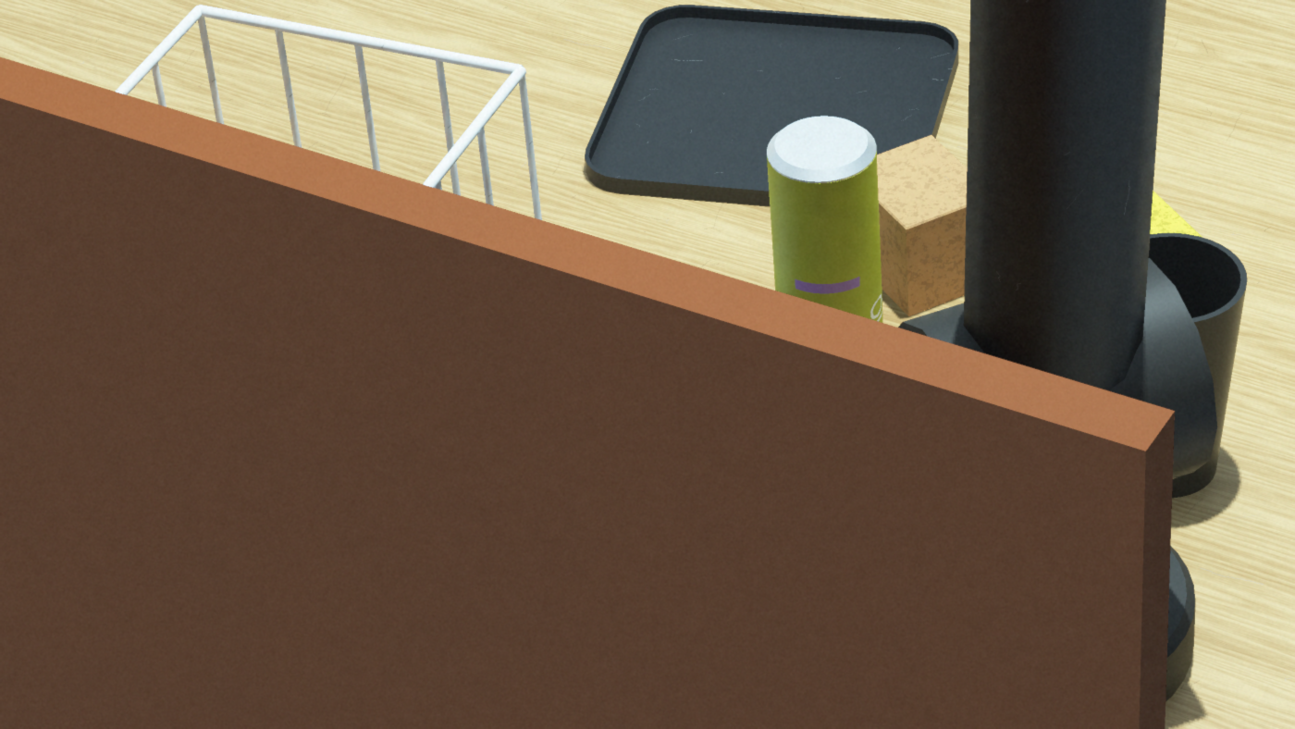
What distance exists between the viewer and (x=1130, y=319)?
1.392 m

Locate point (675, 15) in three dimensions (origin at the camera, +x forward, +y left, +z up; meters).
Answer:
(1.970, -0.016, 0.203)

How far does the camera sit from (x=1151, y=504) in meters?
0.985

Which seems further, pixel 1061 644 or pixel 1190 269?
pixel 1190 269

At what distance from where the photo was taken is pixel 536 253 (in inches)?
41.80

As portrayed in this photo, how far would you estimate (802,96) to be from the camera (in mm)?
1900

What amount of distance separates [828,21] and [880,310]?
31.2 centimetres

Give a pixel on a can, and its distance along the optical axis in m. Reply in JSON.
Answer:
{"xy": [826, 215], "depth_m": 1.630}

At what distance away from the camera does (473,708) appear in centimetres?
121.5

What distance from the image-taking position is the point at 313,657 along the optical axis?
1.250 meters

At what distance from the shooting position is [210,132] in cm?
112.7

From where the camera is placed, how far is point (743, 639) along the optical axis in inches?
43.76

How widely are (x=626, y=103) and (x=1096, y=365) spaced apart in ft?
1.865

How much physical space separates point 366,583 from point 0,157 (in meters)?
0.196

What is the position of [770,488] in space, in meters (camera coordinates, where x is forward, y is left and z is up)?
(1.061, -0.038, -0.039)

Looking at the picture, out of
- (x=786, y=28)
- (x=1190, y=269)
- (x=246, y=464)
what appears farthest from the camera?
(x=786, y=28)

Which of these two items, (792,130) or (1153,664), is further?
(792,130)

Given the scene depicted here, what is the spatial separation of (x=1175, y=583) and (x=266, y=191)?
22.46 inches
